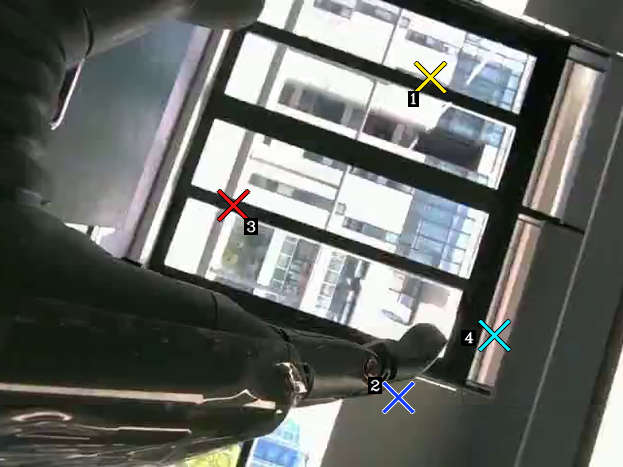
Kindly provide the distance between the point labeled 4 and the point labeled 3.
1.9 m
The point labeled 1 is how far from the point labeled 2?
2.1 m
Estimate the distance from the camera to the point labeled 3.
3.0 m
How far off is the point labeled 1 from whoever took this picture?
2.7 m
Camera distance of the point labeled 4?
2.6 m
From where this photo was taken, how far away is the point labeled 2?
2.7 m
